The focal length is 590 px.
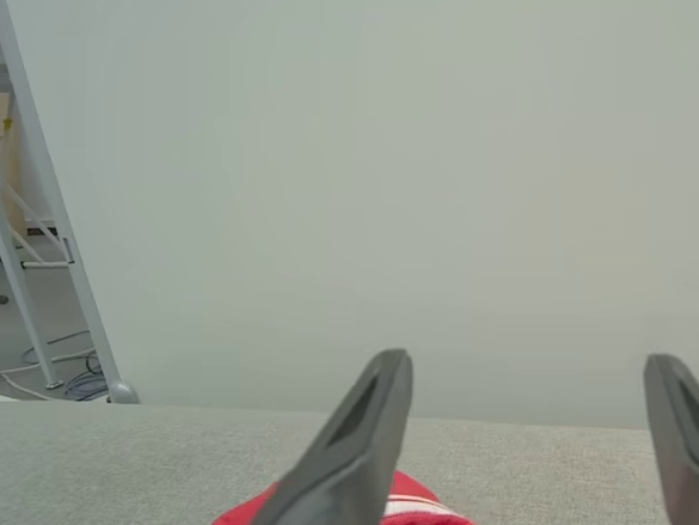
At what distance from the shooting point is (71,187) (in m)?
0.855

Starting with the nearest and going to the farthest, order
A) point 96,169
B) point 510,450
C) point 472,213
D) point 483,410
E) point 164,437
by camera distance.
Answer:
point 510,450
point 164,437
point 472,213
point 483,410
point 96,169

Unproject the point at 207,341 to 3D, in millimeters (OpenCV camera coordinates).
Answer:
(-182, 108, 843)

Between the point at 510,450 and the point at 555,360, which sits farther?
the point at 555,360

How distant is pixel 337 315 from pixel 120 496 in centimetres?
35.4

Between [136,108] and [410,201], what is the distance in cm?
34.2

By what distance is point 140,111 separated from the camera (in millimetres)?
770

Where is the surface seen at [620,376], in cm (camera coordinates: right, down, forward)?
(30.0, 12.7, 60.2)

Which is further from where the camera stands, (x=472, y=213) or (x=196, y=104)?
(x=196, y=104)

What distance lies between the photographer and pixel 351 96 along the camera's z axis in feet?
2.123

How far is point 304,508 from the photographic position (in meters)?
0.077

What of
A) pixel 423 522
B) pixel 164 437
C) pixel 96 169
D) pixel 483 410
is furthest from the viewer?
pixel 96 169

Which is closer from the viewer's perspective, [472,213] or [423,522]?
[423,522]

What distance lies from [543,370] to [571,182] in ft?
0.722

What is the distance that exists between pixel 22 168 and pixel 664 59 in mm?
2826

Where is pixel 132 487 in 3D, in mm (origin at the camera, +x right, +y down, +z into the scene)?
(-146, 156, 438)

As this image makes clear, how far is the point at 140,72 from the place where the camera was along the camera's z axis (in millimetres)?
751

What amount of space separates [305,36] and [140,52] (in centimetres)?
20.4

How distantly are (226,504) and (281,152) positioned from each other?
414 mm

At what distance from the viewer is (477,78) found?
582mm

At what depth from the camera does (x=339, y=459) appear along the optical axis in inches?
3.33

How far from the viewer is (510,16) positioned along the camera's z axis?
55.1 centimetres

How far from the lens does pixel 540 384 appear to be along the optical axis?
64.8 cm
